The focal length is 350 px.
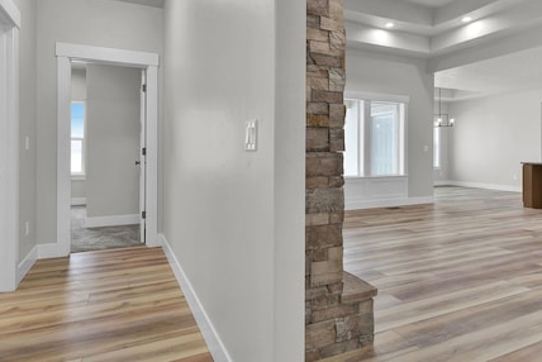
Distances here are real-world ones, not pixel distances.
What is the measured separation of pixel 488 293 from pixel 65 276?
11.1 feet

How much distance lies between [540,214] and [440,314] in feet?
16.8

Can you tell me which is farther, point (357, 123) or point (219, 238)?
point (357, 123)

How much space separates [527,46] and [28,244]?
268 inches

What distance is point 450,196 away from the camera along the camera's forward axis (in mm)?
8424

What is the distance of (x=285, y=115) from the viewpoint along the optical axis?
1098mm

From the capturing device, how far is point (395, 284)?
2.81 m

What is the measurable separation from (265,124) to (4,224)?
257 cm

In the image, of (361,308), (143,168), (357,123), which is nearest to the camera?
(361,308)

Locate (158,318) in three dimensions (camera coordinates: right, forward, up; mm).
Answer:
(-716, 2314, -869)

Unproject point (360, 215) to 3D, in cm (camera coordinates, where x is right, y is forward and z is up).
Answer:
(149, 586, -56)

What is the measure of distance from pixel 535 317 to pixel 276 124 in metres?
2.26

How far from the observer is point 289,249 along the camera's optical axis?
114 centimetres

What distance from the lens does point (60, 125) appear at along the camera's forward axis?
141 inches

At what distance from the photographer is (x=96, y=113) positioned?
513cm

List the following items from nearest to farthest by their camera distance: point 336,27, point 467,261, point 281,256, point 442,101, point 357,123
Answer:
point 281,256, point 336,27, point 467,261, point 357,123, point 442,101

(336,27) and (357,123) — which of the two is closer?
(336,27)

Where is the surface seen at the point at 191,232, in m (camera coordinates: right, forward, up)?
(-0.55, 2.47, -0.35)

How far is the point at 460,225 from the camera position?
197 inches

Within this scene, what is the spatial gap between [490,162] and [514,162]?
724 mm

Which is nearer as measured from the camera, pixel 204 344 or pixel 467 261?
pixel 204 344

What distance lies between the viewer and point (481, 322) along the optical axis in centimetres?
218

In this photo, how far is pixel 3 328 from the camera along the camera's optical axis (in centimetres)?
219
